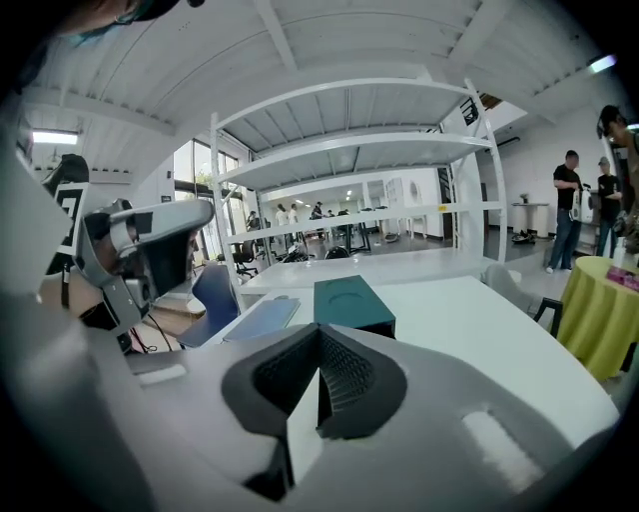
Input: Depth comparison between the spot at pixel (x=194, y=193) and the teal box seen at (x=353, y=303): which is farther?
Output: spot at pixel (x=194, y=193)
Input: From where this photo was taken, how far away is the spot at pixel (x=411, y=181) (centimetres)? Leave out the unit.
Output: 343.7
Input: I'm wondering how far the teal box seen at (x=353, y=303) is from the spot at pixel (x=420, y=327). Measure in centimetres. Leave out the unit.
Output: 16.0
